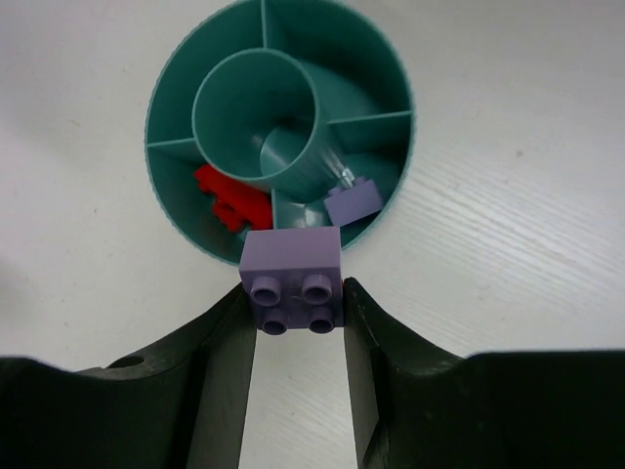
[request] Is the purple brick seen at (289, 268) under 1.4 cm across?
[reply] Nope
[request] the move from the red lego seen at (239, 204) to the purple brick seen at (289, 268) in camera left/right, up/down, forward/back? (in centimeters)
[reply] Right 3.9 cm / down 3.0 cm / back 12.1 cm
